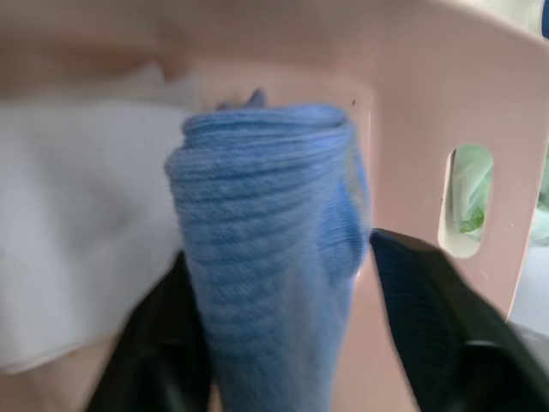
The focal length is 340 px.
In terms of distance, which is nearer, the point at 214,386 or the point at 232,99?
the point at 214,386

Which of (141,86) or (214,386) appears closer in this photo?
(214,386)

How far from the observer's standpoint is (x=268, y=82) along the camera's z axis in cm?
16.1

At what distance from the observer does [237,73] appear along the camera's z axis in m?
0.150

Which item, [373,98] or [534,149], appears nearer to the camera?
[534,149]

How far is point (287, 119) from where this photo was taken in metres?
0.062

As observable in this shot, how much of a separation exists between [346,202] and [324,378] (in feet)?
0.154

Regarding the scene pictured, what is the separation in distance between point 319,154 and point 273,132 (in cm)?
1.4

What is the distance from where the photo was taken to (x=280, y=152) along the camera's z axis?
60mm

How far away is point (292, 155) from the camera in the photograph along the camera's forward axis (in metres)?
0.062

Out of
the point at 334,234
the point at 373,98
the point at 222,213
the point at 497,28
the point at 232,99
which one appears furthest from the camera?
the point at 373,98

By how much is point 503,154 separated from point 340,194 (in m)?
0.133

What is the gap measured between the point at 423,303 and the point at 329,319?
2.6cm

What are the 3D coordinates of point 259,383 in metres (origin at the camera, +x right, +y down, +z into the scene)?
(-0.003, 0.033, 0.062)

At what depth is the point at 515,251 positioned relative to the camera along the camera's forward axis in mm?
176

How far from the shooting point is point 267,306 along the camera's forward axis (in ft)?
0.199

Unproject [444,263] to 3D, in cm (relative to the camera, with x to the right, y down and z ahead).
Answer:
(3.7, 1.3, 7.3)

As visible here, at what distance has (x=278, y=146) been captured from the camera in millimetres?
61

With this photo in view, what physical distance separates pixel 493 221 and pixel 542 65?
0.082m

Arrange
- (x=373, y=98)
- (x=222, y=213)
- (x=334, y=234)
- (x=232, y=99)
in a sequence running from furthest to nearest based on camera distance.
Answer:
(x=373, y=98) → (x=232, y=99) → (x=334, y=234) → (x=222, y=213)

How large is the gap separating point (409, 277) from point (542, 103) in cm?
13.5

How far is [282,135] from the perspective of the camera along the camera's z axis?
0.062 metres

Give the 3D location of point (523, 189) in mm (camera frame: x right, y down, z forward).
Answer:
(128, -8, 170)
